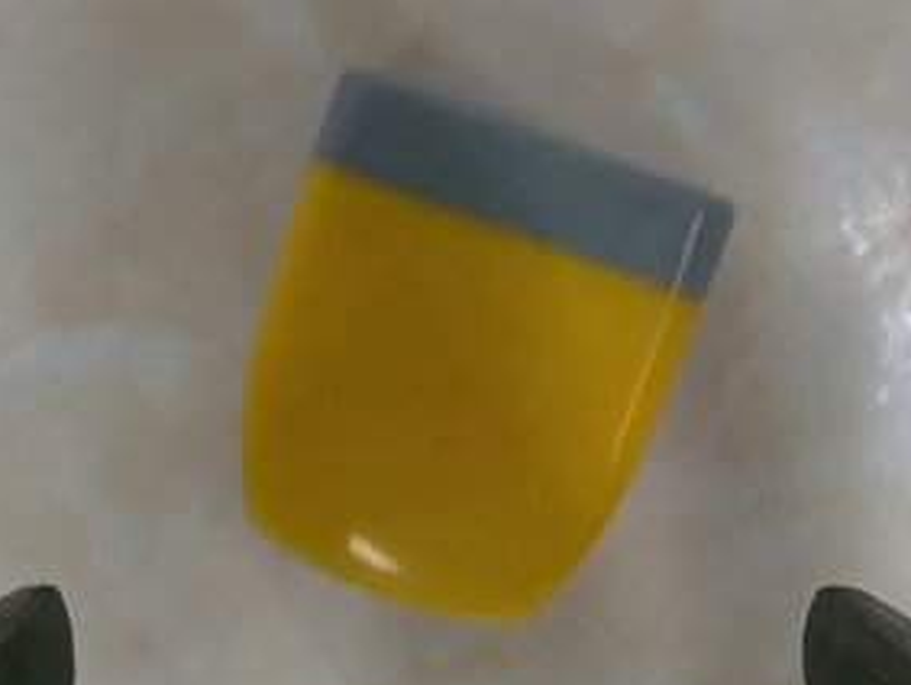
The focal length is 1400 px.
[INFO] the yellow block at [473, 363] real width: 4.2 centimetres
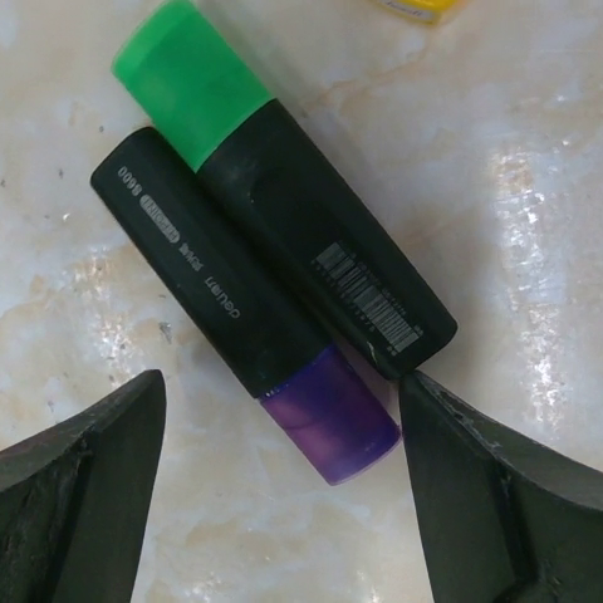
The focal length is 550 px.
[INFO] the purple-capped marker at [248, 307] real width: 2.2 centimetres
